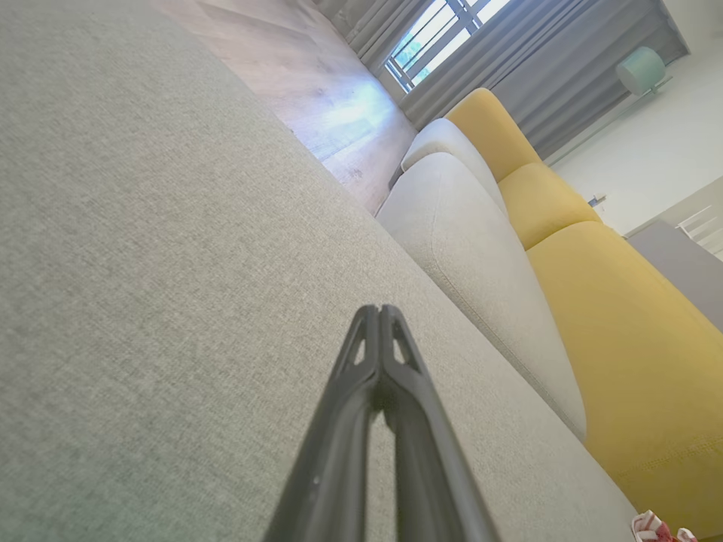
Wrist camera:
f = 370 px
Prompt: how far away is the surface at column 578, row 302 from the surface at column 575, row 404
(Unit: centimeters)
Response: 51.0

Prompt: how far away is the surface at column 459, row 98 from the surface at column 85, row 193
(Unit: centimeters)
Response: 362.1

Prompt: how far away is the surface at column 548, row 257 from the surface at column 218, row 496
(Unit: centimeters)
Response: 156.2

